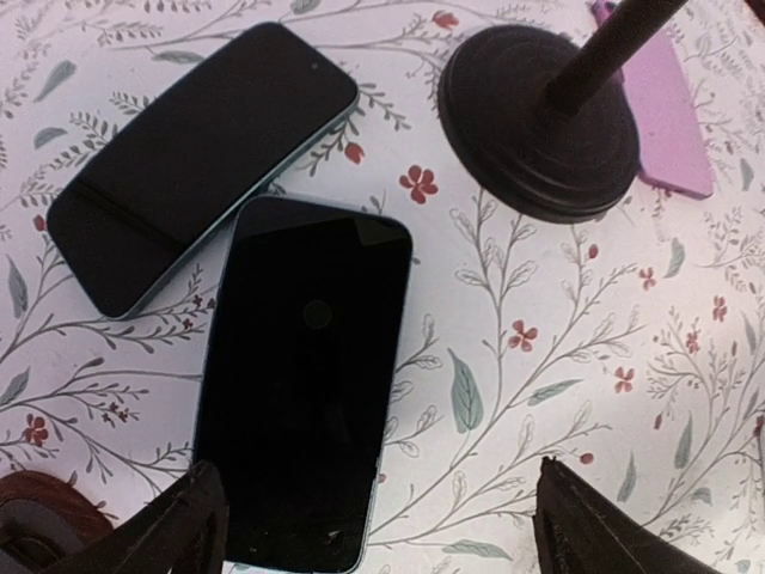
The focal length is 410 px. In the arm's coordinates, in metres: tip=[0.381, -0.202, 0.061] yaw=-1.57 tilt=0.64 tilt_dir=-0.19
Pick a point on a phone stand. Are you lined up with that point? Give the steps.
Phone stand: at (538, 120)
Where the gripper would land if lowered straight down: (361, 445)
Offset right in the image ≈ 0.079 m
Offset up in the image ≈ 0.136 m
Image right, in the arm's axes = (cos(yaw), sin(yaw)) = (cos(-1.57), sin(-1.57)) = (0.001, -1.000)
Image up, in the arm's axes = (-sin(yaw), cos(yaw)) = (1.000, 0.001)
Move = offset right * image right + offset up * image up = 0.079 * (0.001, -1.000) + 0.136 * (1.000, 0.001) = (0.136, -0.079) m
Target = tip + move = (0.381, -0.202) + (0.136, -0.079) = (0.517, -0.281) m
Distance to move = sqrt(0.136^2 + (-0.079)^2) = 0.157 m
Lined up (within 0.02 m)? 0.157 >= 0.02, so no
